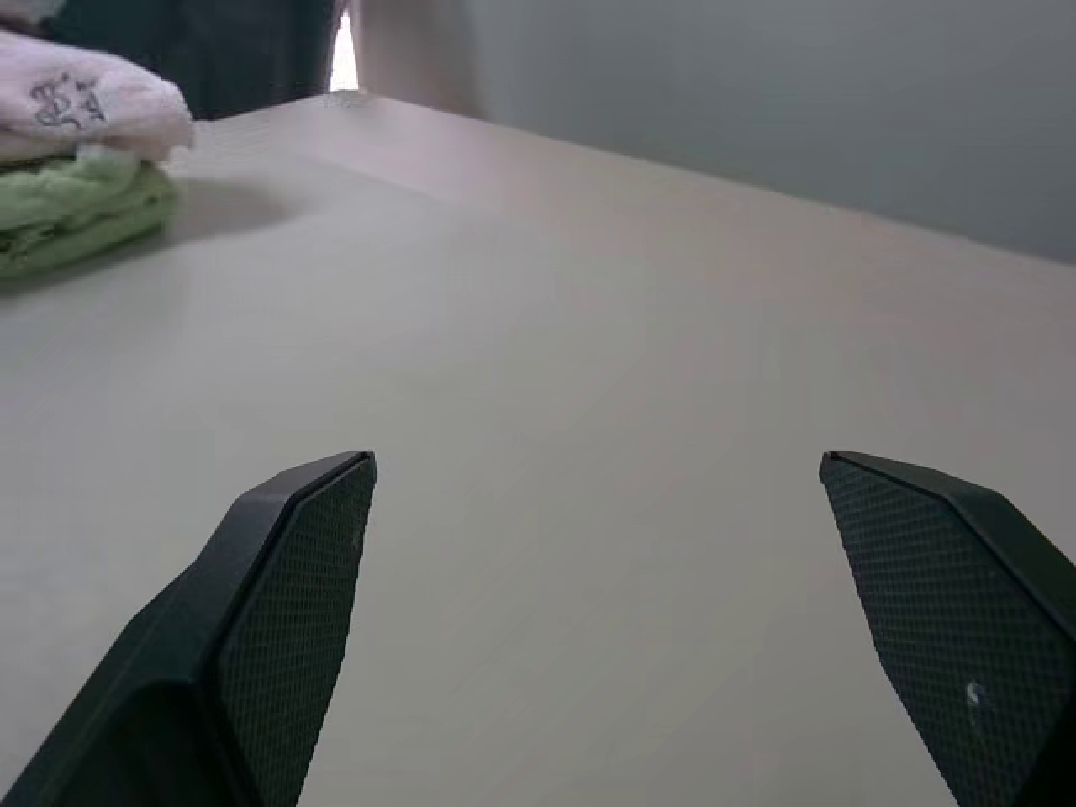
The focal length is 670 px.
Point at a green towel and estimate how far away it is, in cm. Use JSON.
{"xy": [69, 209], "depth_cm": 42.5}
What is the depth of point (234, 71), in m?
0.879
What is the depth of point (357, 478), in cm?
9.4
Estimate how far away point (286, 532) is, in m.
0.071
